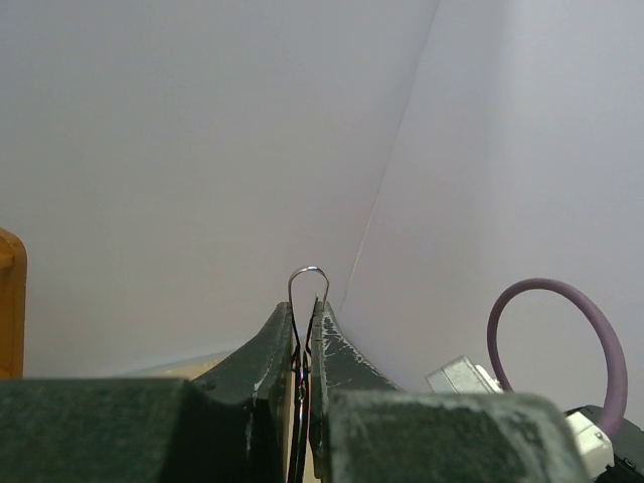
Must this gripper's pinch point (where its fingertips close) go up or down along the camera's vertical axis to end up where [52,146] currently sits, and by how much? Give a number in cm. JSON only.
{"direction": "up", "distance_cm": 14.9}

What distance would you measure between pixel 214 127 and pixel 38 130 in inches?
9.04

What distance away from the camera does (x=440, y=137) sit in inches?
31.75

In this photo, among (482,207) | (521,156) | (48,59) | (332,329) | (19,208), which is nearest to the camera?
(332,329)

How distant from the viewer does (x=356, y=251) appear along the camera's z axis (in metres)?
0.966

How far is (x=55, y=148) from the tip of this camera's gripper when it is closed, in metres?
0.504

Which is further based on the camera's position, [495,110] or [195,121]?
[495,110]

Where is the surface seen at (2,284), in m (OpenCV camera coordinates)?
(-0.312, 0.038, 0.372)

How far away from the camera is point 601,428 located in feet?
0.646

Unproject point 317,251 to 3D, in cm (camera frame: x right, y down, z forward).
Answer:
(-2.2, 1.3, 87.6)

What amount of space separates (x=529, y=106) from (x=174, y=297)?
70.7 centimetres

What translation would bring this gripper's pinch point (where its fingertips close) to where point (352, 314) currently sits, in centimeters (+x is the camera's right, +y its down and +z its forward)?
(7.3, 15.0, 84.1)

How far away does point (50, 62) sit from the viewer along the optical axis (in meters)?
0.456

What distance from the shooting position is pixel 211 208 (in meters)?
0.668

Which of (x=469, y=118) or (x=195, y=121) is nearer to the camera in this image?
(x=195, y=121)

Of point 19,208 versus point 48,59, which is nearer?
point 48,59

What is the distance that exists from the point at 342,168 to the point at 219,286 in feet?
1.135

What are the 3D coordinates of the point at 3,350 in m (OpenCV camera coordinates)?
(-0.333, 0.109, 0.398)

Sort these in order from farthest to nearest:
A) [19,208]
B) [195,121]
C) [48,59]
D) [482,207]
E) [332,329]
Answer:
[482,207]
[195,121]
[19,208]
[48,59]
[332,329]

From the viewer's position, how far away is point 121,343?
658mm

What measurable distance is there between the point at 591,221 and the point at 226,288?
25.07 inches

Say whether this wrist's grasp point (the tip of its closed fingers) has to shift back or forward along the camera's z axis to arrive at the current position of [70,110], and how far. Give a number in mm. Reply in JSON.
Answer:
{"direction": "forward", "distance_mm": 338}

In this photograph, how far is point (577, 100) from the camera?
0.623 m

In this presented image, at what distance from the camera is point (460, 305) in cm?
77.0

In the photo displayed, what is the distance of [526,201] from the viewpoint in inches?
26.74

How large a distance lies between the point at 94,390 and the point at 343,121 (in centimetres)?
78.5

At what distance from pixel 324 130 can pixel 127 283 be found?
442mm
